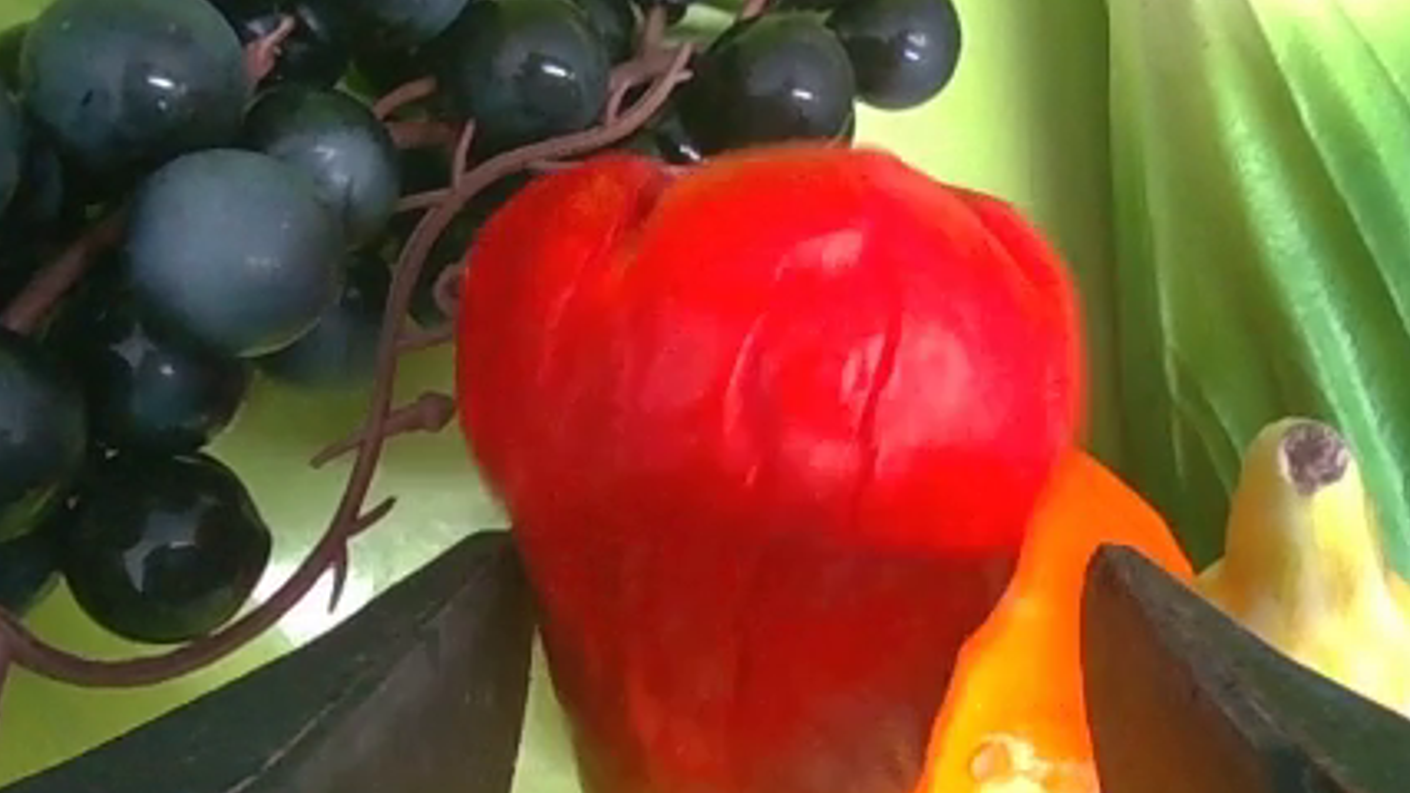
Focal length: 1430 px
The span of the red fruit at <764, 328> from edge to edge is 5 cm.
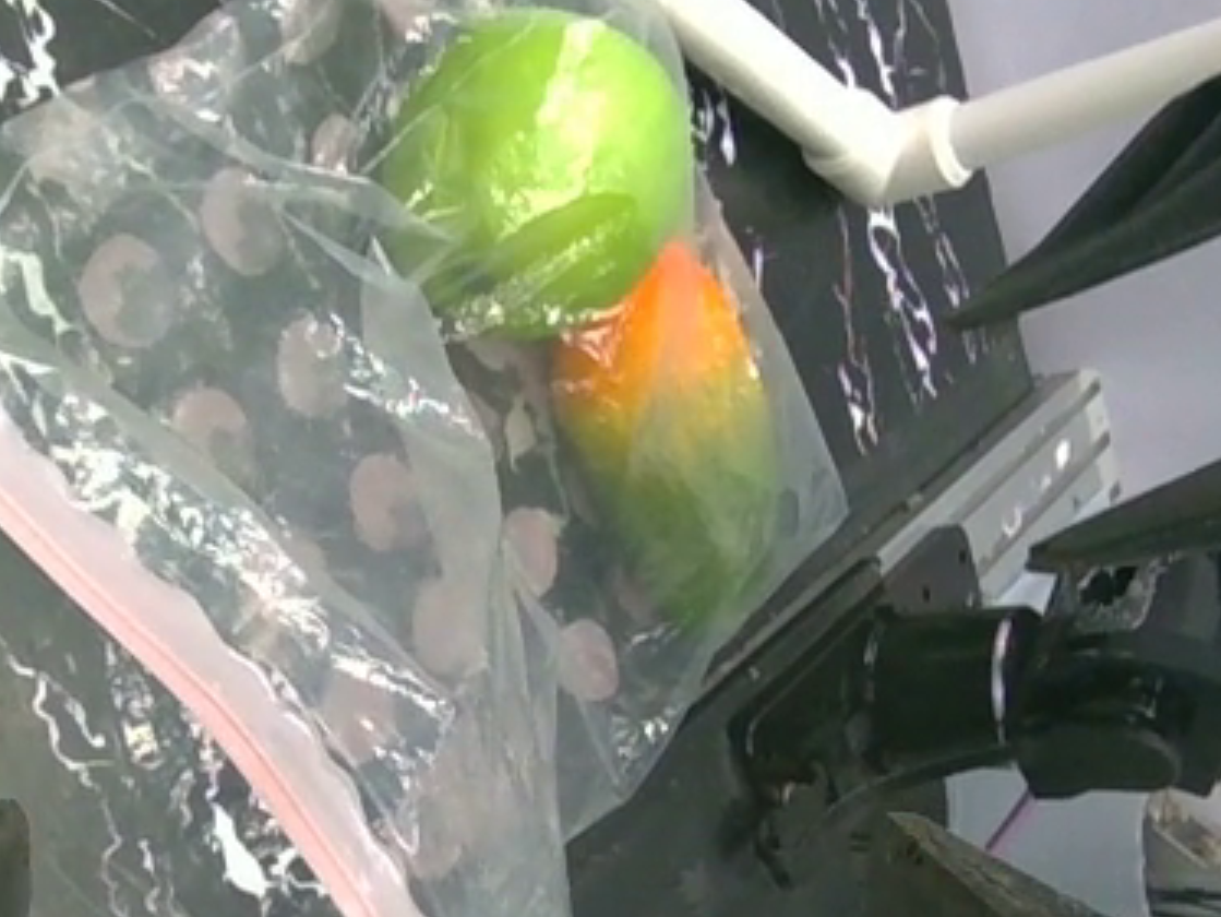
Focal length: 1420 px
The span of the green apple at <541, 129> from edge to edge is 8 cm.
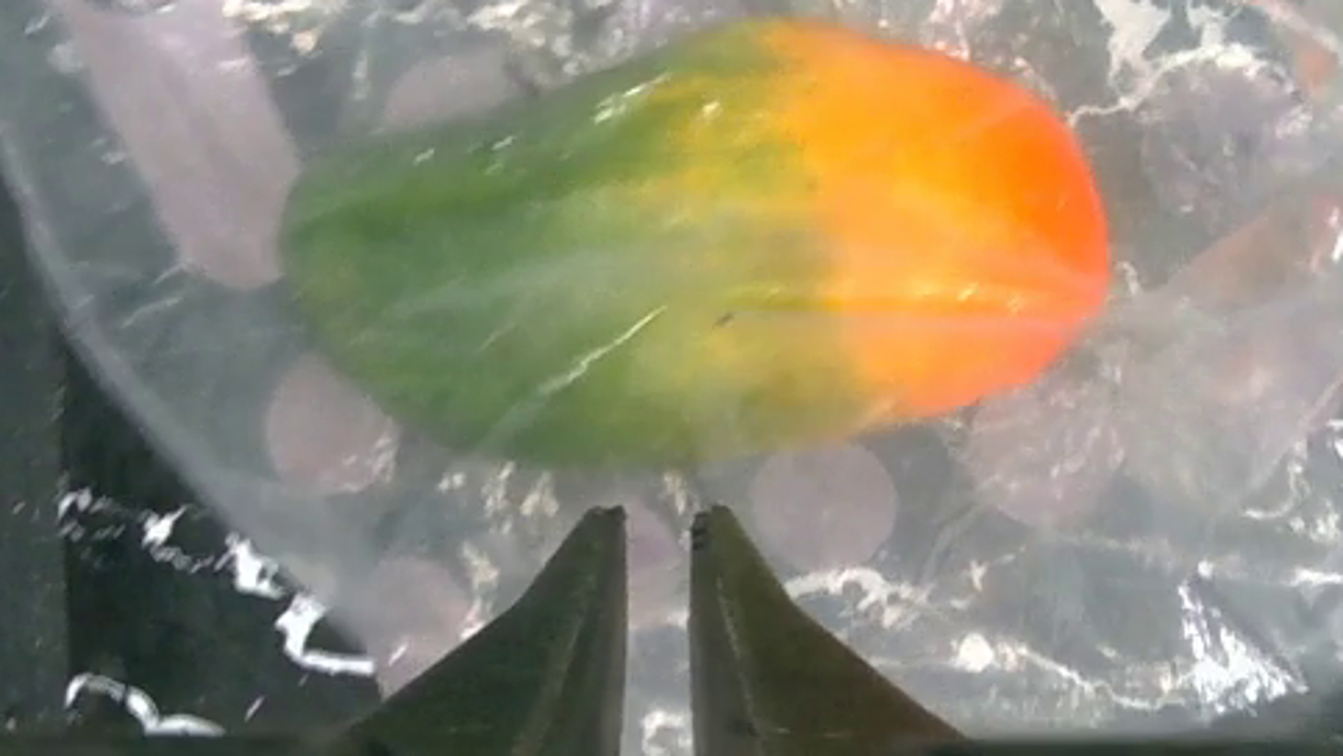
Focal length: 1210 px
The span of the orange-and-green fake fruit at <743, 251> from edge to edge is 6 cm.
